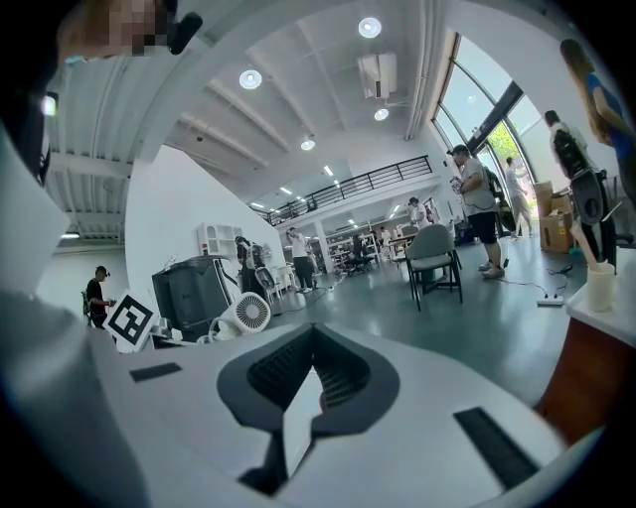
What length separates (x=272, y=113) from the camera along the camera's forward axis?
425.8 cm

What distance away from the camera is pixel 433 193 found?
16.909 feet

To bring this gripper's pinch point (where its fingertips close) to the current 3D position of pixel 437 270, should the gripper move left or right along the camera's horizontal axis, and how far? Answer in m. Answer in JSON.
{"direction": "right", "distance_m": 1.903}

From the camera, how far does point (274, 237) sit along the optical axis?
15.518ft

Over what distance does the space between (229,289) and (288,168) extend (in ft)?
22.120

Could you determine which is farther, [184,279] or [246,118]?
[246,118]

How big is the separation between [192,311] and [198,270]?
0.389 meters

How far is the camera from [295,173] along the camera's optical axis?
657.6 centimetres

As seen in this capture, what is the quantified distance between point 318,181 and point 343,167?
4.927ft

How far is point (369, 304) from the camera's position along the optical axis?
1.878 meters

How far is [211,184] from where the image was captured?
2.886 m

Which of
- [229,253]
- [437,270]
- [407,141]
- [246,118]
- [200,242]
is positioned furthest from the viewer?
[407,141]

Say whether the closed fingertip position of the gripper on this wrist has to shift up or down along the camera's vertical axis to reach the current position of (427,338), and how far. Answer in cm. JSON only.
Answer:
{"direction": "down", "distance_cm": 58.8}

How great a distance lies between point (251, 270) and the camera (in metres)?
2.424

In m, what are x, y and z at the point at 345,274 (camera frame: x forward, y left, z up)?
(4.675, -0.889, -0.762)

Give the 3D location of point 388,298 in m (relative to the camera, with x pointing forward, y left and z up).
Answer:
(1.865, -0.956, -0.647)

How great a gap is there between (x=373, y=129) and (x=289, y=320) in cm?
757.2

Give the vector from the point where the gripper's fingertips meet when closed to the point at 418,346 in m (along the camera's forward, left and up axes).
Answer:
(0.703, -0.706, -0.613)

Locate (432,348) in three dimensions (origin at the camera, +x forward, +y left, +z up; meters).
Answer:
(0.733, -0.758, -0.648)

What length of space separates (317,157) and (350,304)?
21.367ft

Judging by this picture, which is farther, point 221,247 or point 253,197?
point 253,197

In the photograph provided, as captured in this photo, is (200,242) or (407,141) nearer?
(200,242)

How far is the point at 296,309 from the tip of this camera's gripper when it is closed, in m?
2.517

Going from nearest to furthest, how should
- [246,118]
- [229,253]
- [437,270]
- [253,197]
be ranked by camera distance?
[437,270] → [229,253] → [246,118] → [253,197]

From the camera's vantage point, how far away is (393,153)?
16.947ft

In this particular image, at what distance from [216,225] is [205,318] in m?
2.076

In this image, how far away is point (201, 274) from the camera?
1.205 m
